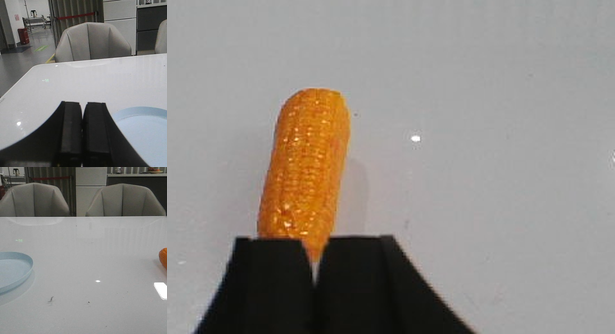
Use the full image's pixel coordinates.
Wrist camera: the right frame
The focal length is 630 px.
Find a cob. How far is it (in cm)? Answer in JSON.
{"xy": [306, 160], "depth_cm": 33.3}
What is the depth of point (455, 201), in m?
0.358
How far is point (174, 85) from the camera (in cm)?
49.1
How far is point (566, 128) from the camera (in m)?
0.410
